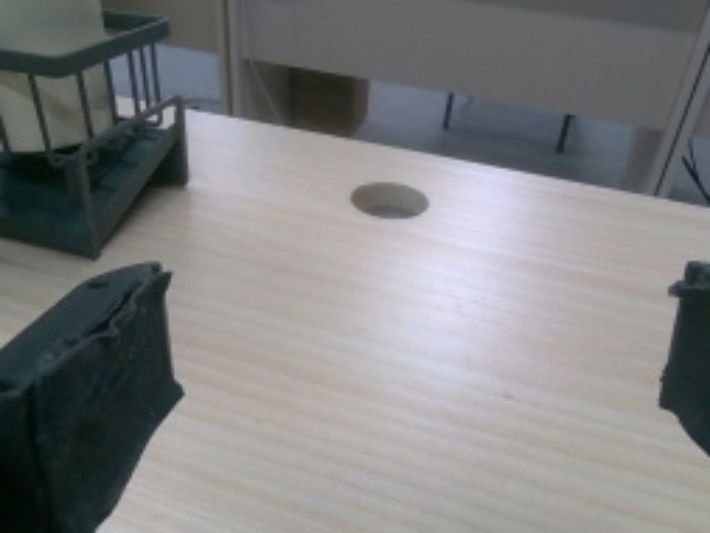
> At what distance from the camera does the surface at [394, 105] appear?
Around 244.4 cm.
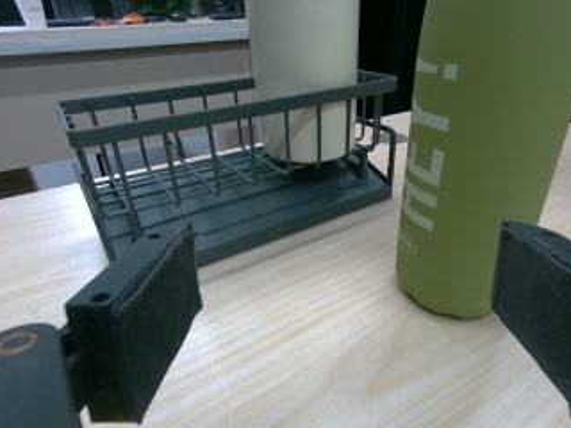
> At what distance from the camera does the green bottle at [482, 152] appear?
Around 15.8 cm.
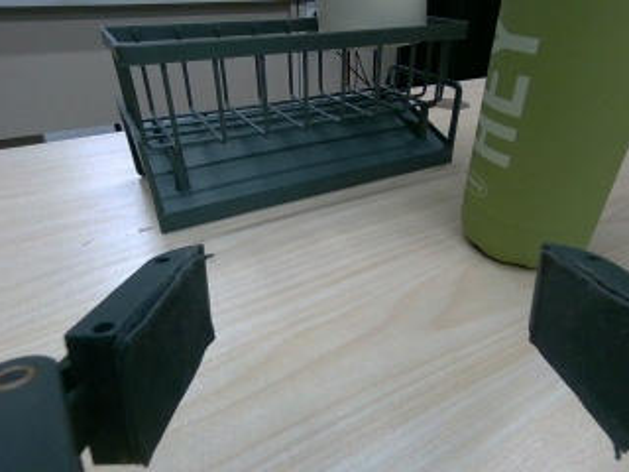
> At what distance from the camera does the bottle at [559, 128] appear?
Around 17.6 cm.
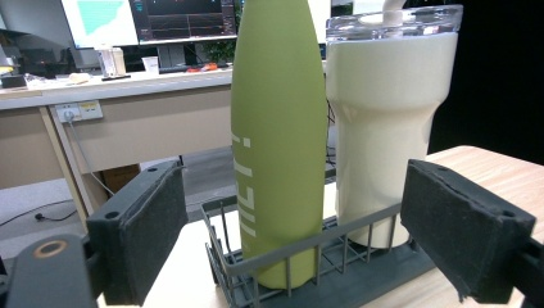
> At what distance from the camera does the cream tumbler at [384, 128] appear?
Around 22.2 cm.
